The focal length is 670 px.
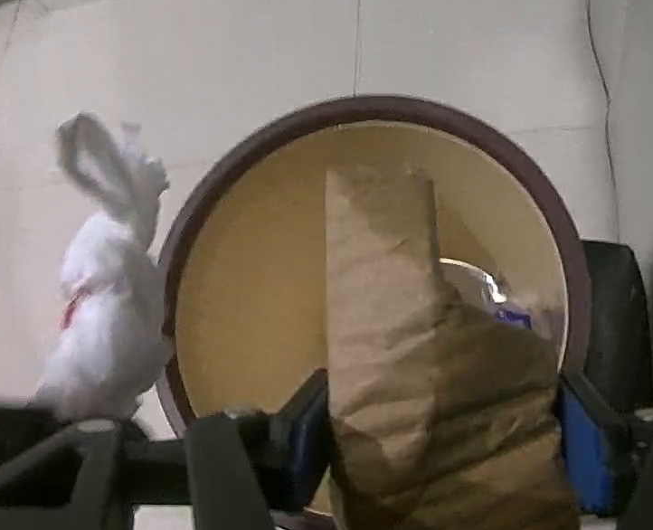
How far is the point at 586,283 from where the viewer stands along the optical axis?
0.322m

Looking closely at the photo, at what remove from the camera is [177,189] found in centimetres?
103.1

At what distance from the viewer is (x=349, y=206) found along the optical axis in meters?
0.133

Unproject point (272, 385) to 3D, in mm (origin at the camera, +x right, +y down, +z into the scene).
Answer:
(-40, 87, 487)

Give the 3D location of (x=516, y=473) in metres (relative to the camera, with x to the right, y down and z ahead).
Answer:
(0.032, 0.037, 0.112)

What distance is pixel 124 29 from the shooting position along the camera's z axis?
3.799 feet

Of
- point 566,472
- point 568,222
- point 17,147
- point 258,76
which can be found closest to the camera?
point 566,472

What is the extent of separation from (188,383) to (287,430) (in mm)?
293

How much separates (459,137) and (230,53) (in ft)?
2.567

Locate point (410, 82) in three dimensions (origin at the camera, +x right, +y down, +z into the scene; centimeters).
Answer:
(11.7, -26.2, 94.3)

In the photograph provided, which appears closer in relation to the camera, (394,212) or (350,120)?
(394,212)

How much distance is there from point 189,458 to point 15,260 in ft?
3.796

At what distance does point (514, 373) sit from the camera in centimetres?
11.7

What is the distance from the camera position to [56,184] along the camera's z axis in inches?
44.13

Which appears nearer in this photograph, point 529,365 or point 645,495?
point 645,495

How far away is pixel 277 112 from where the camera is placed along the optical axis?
100.3cm

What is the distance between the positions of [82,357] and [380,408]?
0.143 metres

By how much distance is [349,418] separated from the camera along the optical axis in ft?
0.381

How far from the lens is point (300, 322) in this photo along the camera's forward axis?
1.715 feet

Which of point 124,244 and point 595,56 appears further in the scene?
point 595,56

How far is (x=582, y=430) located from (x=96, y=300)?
175mm

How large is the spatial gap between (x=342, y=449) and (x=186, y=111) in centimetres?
101.2

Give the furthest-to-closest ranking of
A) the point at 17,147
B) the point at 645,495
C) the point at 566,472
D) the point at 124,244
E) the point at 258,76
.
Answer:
the point at 17,147 → the point at 258,76 → the point at 124,244 → the point at 566,472 → the point at 645,495
